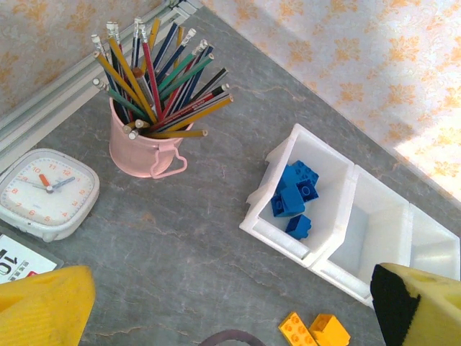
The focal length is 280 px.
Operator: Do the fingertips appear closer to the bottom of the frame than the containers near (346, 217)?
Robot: Yes
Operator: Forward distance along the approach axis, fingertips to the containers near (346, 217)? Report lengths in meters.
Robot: 0.278 meters
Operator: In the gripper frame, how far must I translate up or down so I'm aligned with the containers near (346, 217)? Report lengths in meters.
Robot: Down by 0.165 meters
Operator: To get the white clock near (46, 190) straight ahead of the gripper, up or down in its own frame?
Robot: Down
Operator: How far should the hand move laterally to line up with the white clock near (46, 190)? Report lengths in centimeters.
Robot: Left by 20.8 centimeters
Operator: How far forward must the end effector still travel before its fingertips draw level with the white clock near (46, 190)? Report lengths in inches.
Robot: 8.0 inches
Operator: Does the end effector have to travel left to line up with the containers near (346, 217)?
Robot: No
